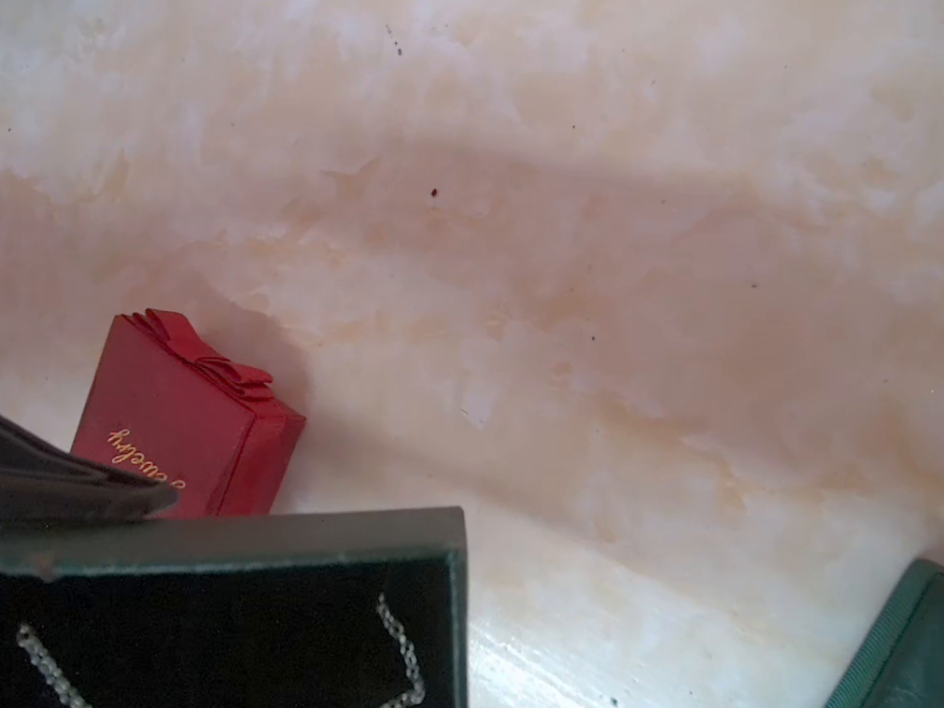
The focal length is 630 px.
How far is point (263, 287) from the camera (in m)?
0.264
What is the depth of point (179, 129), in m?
0.289
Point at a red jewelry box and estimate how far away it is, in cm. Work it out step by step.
Position in the image: (188, 420)
Endpoints: (99, 366), (279, 486)
Span in the image = sqrt((279 - 99)^2 + (486 - 366)^2) = 216 px
True span ≈ 8.6 cm
Distance = focal length * true span / span in the image = 630 * 8.6 / 216 = 25.1 cm
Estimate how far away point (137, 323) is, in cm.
24.9
